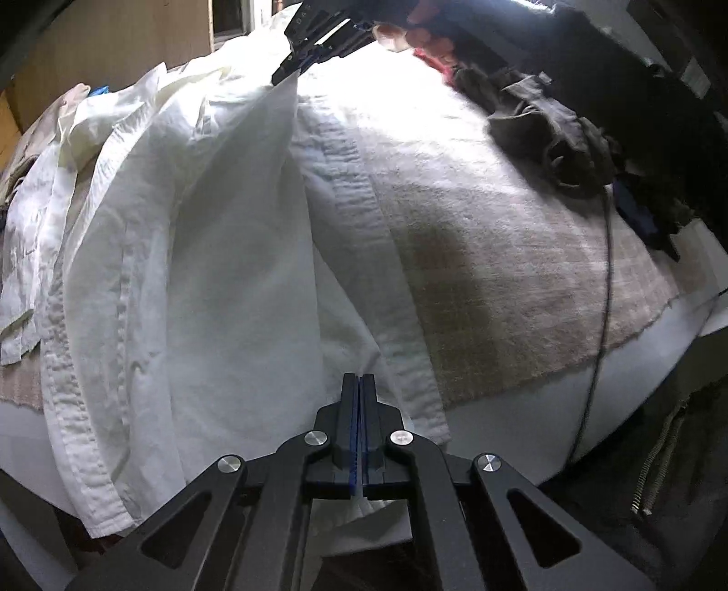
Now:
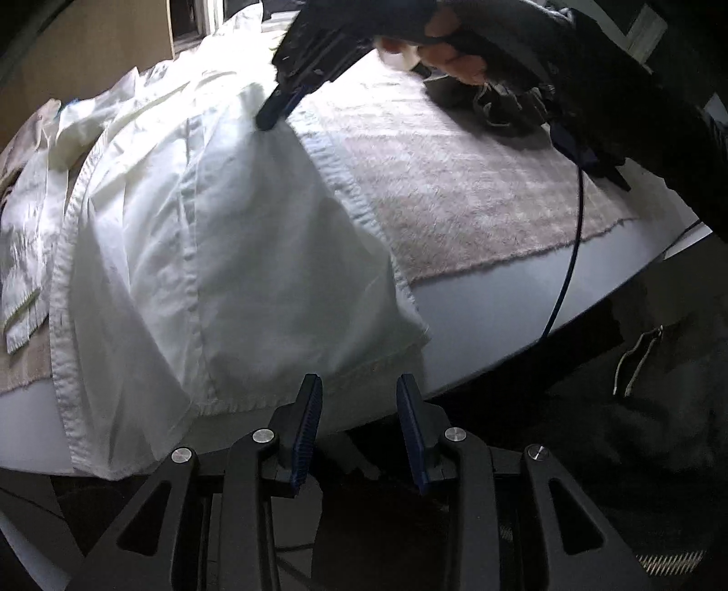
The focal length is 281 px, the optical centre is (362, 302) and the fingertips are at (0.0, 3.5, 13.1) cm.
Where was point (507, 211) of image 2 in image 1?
[569, 306]
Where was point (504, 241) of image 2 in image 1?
[561, 347]
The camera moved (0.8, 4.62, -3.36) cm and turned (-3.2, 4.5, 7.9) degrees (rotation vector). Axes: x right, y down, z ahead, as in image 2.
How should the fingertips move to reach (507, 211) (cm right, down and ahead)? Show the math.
Same point in image 1: (569, 306)
Lens distortion: too large to triangulate
Estimated depth: about 18.7 cm
Right of the camera: about 11.2 cm
Down from the camera: about -7.0 cm
Offset = (right, down, depth) - fingertips = (11.2, -7.0, 18.7) - (0.0, 3.5, 13.1) = (11.2, -10.5, 5.6) cm
Between the fingers? no
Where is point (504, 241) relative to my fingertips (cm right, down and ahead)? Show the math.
Same point in image 1: (561, 347)
Lens distortion: too large to triangulate
Estimated depth: about 17.7 cm
Right of the camera: about 10.1 cm
Down from the camera: about -4.4 cm
Offset = (right, down, depth) - fingertips = (10.1, -4.4, 17.7) - (0.0, 3.5, 13.1) = (10.1, -7.9, 4.6) cm
Between the fingers? no
